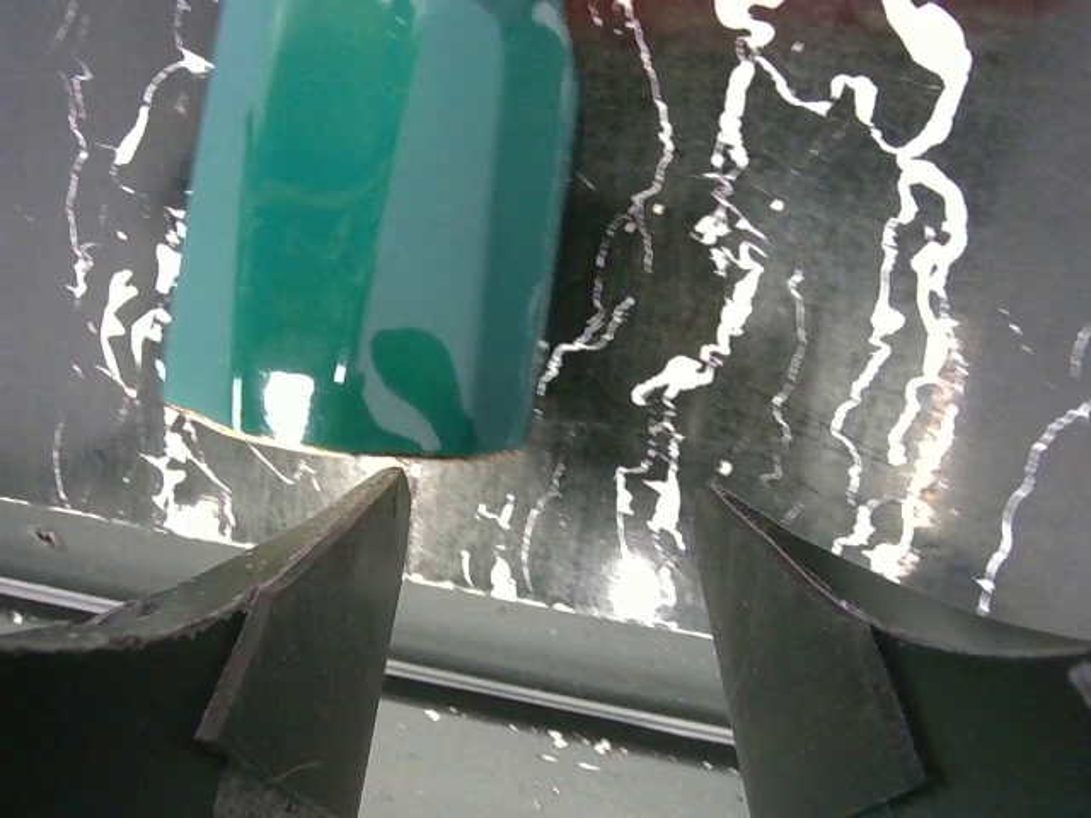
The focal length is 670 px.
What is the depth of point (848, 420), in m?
0.19
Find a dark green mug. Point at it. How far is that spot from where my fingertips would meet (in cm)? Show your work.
Where the fingertips would meet: at (544, 503), depth ≈ 14.9 cm
Dark green mug: at (375, 222), depth ≈ 11.4 cm
Ahead = object depth − fingertip depth = 11.4 − 14.9 = -3.5 cm
Right of the fingertips ≈ -2.8 cm
Down from the fingertips ≈ -5.3 cm
Distance = √(ahead² + right² + down²) = √((-3.5)² + (-2.8)² + (-5.3)²) = 6.9 cm
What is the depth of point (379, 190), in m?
0.11
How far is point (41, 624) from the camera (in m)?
0.23
